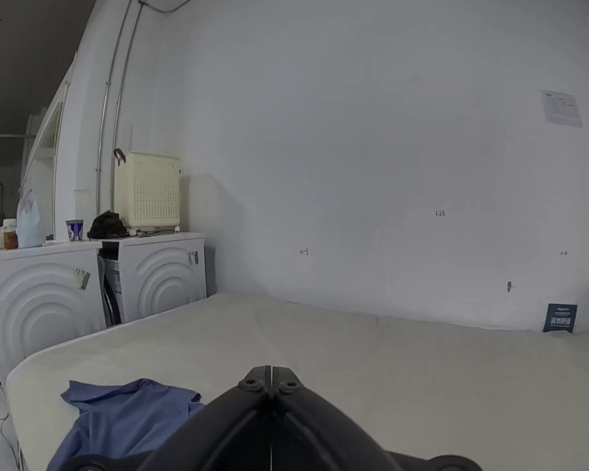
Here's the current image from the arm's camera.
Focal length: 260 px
**Question:** distance camera the spot at (263, 90)
In metres, please. Tell me briefly.
**Answer:** The spot at (263, 90) appears at a camera distance of 1.41 meters.

**Question:** distance camera the spot at (324, 98)
In metres, please. Tell me briefly.
**Answer:** The spot at (324, 98) appears at a camera distance of 1.24 meters.

**Question:** distance camera the spot at (325, 135)
In metres, please. Tell me briefly.
**Answer:** The spot at (325, 135) appears at a camera distance of 1.25 meters.

**Question:** distance camera the spot at (251, 187)
In metres, please. Tell me briefly.
**Answer:** The spot at (251, 187) appears at a camera distance of 1.48 meters.

**Question:** distance camera the spot at (405, 71)
In metres, please. Tell me briefly.
**Answer:** The spot at (405, 71) appears at a camera distance of 1.03 meters.

